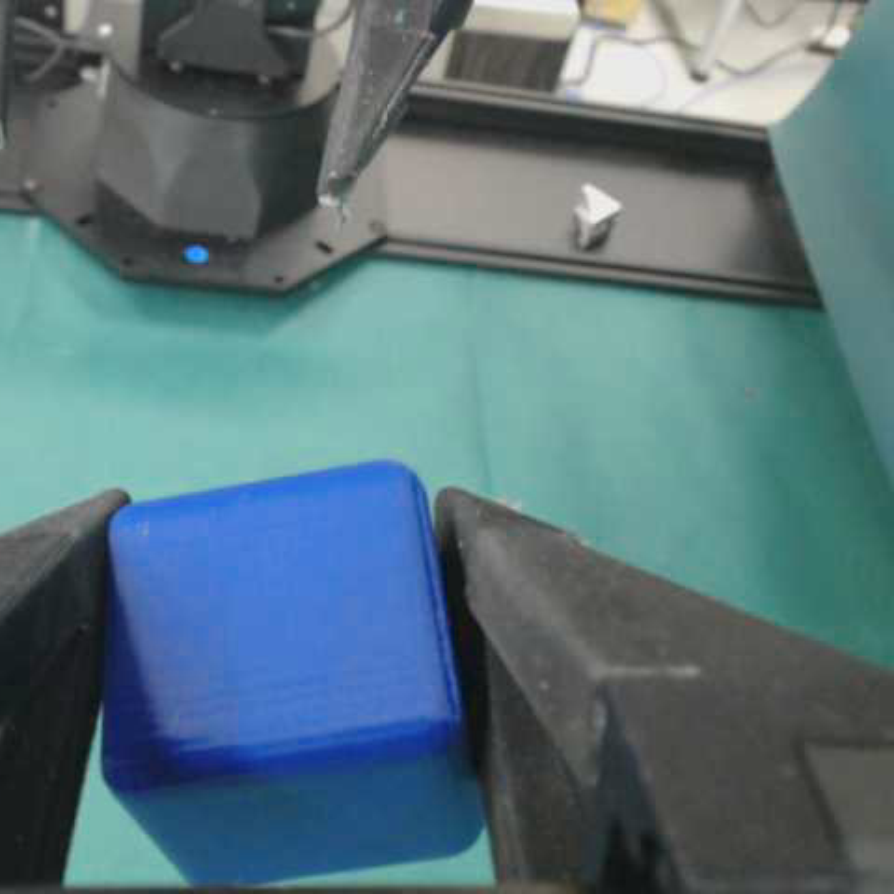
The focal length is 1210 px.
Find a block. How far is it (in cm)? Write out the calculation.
Position in the image: (282, 652)
Endpoints: (102, 713), (451, 651)
Apparent size = √((451 - 102)² + (713 - 651)²) = 354 px
Physical size ≈ 3.6 cm
Depth = focal length · physical size / apparent size = 1210 · 3.6 / 354 = 12.3 cm
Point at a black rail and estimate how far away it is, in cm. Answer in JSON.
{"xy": [596, 252], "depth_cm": 66.9}
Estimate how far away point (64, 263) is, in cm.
61.0
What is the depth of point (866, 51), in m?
0.67
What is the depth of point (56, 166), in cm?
62.5
